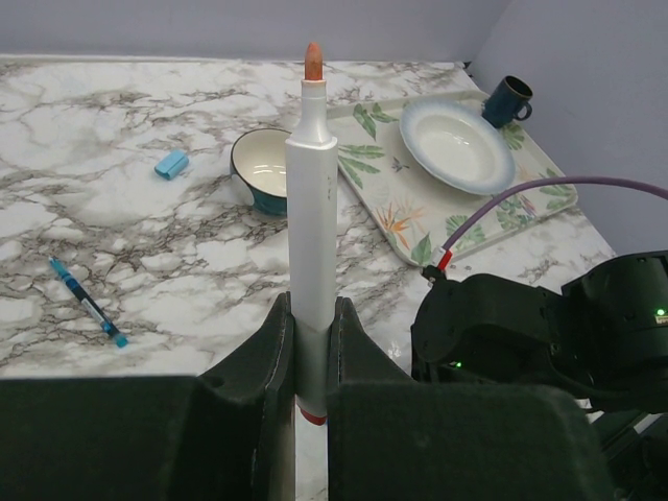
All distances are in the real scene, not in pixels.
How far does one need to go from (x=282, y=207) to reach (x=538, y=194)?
1.625ft

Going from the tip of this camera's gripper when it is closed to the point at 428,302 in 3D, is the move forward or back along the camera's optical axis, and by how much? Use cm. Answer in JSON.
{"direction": "forward", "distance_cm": 14.1}

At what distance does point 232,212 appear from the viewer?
1.660ft

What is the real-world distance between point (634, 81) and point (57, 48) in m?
0.898

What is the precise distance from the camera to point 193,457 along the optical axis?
3.5cm

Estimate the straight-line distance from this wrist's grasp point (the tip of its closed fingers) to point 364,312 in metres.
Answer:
0.348

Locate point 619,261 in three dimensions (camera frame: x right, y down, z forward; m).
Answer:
(0.173, 0.004, 0.248)

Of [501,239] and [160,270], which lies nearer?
[160,270]

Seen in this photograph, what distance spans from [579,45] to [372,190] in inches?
20.34

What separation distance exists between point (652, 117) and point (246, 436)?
2.843ft

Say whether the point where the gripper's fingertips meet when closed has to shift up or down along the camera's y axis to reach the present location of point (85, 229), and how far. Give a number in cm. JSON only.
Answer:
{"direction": "up", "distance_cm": 4.7}

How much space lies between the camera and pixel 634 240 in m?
0.737

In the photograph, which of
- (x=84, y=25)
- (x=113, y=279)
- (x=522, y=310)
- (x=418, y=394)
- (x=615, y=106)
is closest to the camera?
(x=418, y=394)

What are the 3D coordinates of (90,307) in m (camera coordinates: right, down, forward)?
(-0.236, 0.050, 0.387)

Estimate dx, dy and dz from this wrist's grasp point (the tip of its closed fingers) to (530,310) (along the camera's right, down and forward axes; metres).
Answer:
(0.126, 0.015, 0.102)

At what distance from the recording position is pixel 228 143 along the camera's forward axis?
0.565 meters

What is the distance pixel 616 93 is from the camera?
0.715m

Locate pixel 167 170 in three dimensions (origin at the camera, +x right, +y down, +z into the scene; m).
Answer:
(-0.205, -0.103, 0.492)

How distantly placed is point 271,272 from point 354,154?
251 mm

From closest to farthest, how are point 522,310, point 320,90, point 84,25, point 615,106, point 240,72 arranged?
1. point 320,90
2. point 522,310
3. point 84,25
4. point 240,72
5. point 615,106

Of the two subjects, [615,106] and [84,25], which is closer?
[84,25]

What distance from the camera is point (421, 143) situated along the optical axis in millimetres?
668

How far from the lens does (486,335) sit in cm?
24.3

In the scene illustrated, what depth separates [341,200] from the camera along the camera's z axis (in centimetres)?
57.5

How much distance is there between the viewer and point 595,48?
0.727 m

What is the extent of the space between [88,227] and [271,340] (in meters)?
0.424

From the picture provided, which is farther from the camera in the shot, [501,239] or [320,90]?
[501,239]
